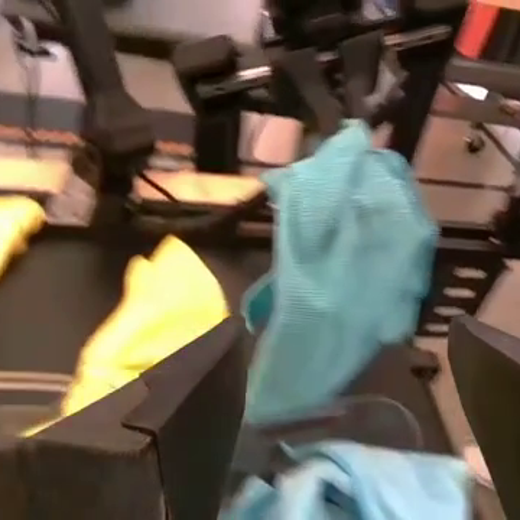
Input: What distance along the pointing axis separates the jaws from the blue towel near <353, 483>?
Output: To be level with the blue towel near <353, 483>, the gripper must still advance 5.3 inches.
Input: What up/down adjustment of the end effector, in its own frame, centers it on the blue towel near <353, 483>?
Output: In the gripper frame, the vertical correction needed to align with the blue towel near <353, 483> is 6.9 inches down.
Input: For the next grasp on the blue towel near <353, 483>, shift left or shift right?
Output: The blue towel near <353, 483> is positioned to the gripper's right.
